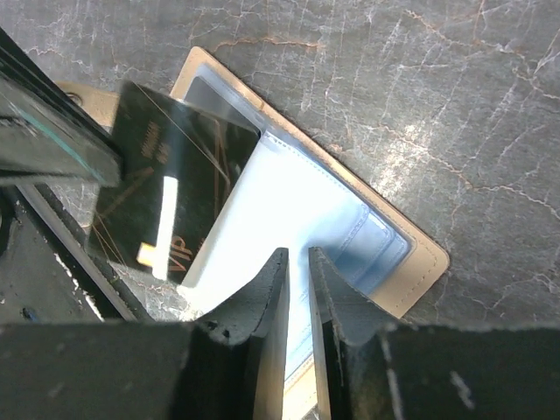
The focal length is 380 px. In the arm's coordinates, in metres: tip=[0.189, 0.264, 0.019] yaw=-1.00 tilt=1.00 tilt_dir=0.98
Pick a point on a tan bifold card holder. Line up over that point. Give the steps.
Tan bifold card holder: pixel (300, 205)
Where the gripper would land: (314, 252)
Gap right in the image: about -0.004 m
Gap up in the image: about 0.020 m
Image right, in the arm's axes = (cos(yaw), sin(yaw)) = (cos(-1.00), sin(-1.00)) = (0.540, -0.841)
Image up, in the arm's axes = (-sin(yaw), cos(yaw)) = (0.841, 0.540)
Move = gap right * image right + gap up * image up = -0.004 * (0.540, -0.841) + 0.020 * (0.841, 0.540) = (0.015, 0.014) m
Goal = tip + move = (0.189, 0.264) + (0.015, 0.014) = (0.204, 0.278) m
Length of the move = sqrt(0.015^2 + 0.014^2) = 0.021 m
Already lined up (within 0.02 m)? 0.021 >= 0.02, so no
